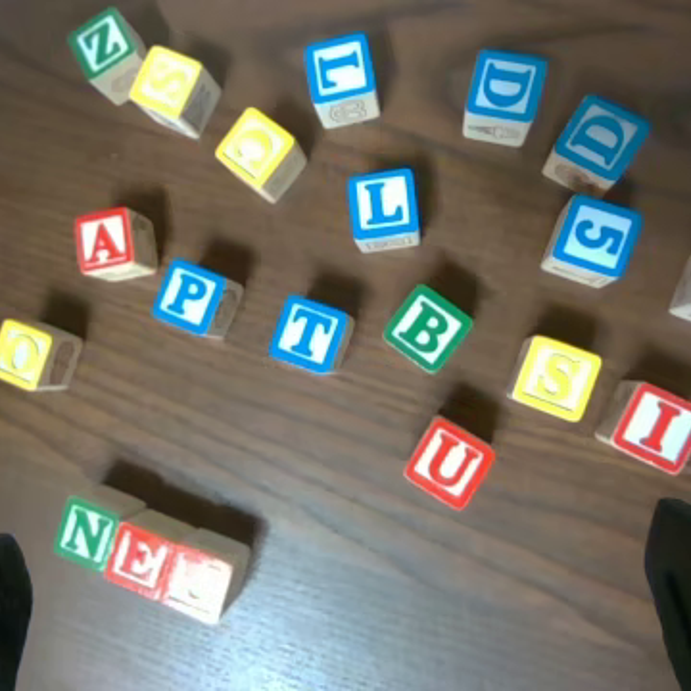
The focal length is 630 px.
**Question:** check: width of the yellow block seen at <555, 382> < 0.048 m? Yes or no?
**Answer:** yes

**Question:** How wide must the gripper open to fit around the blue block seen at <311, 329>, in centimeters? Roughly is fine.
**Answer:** 3

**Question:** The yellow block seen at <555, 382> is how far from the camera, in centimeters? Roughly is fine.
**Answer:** 27

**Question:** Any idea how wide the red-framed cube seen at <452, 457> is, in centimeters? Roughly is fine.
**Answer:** 3

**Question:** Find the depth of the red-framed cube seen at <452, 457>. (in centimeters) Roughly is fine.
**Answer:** 27

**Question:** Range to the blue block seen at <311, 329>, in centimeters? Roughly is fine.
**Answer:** 29

